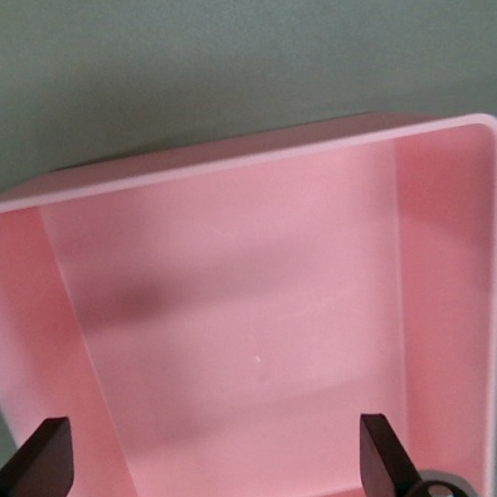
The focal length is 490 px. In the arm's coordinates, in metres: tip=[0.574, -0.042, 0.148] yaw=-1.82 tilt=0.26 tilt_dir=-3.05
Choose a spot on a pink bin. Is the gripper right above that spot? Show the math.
Pink bin: pixel (210, 303)
Spot straight below the gripper: (207, 258)
Gap right in the picture ≈ 0.001 m
Gap up in the picture ≈ -0.032 m
Picture right, in the arm's axes = (cos(yaw), sin(yaw)) = (cos(-1.82), sin(-1.82)) = (-0.247, -0.969)
Picture up, in the arm's axes = (-sin(yaw), cos(yaw)) = (0.969, -0.247)
Move = gap right · picture right + gap up · picture up = 0.001 · (-0.247, -0.969) + (-0.032) · (0.969, -0.247) = (-0.031, 0.007) m
New position = tip + move = (0.574, -0.042) + (-0.031, 0.007) = (0.543, -0.035) m
Distance to move = √((-0.031)² + 0.007²) = 0.032 m
Lined up (within 0.02 m)? 0.032 ≥ 0.02, so no
